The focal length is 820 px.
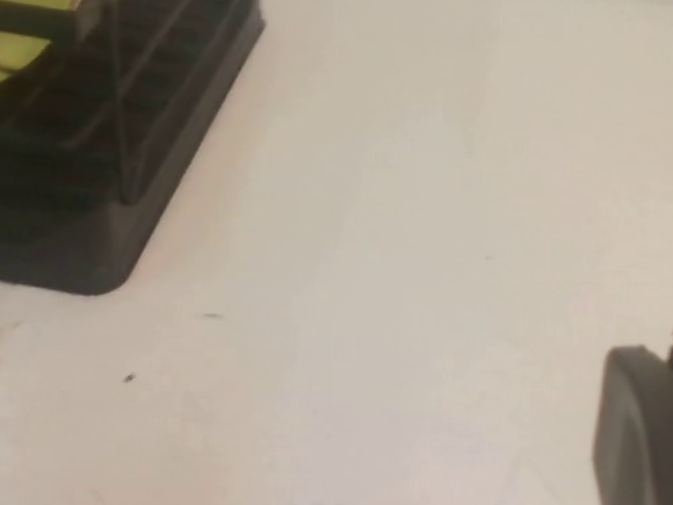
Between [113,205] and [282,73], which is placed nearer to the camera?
[113,205]

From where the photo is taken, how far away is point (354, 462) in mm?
312

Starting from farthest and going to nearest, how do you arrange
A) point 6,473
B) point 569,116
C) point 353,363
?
point 569,116 > point 353,363 > point 6,473

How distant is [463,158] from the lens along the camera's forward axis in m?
0.483

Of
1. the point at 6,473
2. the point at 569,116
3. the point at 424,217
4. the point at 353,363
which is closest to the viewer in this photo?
the point at 6,473

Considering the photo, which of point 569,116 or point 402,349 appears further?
point 569,116

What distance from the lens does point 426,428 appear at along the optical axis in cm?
32.8

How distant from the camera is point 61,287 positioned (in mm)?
369

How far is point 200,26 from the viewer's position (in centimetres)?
49.1

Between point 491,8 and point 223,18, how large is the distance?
0.818 ft

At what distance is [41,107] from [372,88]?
0.703 ft

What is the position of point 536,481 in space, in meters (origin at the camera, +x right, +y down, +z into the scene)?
(0.076, 0.087, 0.314)

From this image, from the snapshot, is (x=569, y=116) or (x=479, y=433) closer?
(x=479, y=433)

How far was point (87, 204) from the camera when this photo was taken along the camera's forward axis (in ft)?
1.167

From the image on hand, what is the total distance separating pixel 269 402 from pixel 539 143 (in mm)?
262

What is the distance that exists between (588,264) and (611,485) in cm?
32.1

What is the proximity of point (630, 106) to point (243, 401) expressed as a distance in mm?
355

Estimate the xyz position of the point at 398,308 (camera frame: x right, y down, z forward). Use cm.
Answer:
(2.9, 2.6, 38.0)

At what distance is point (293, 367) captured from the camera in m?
0.347

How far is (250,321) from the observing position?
1.199 ft

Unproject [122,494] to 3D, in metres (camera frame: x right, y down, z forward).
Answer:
(-0.076, 0.086, 0.293)

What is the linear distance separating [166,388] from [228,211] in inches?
4.75

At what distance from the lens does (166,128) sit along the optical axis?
41.6 centimetres
